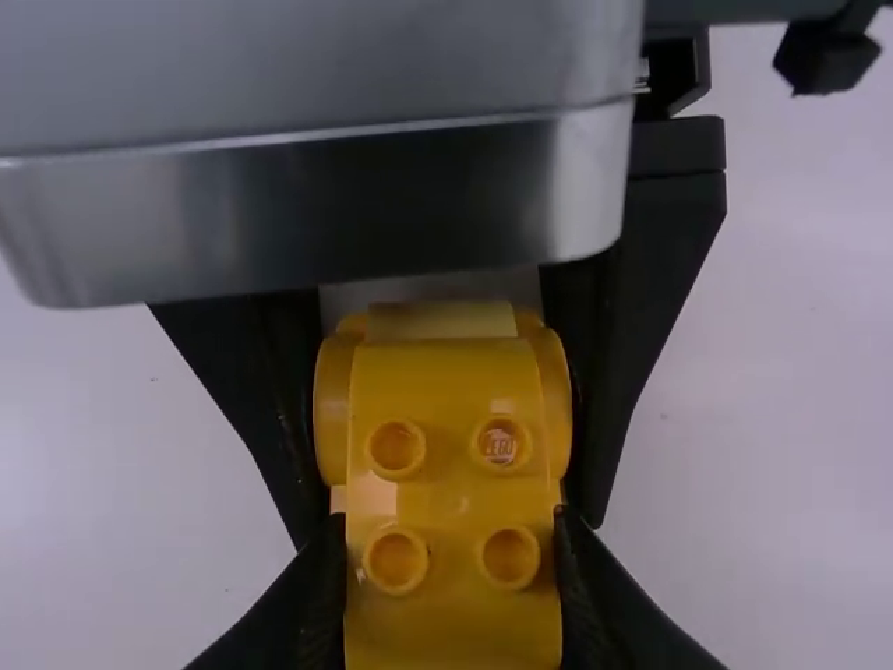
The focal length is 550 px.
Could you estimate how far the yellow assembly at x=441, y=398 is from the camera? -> 84 millimetres.
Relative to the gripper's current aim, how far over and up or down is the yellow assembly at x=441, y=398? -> 2 millimetres to the left; 28 millimetres up.
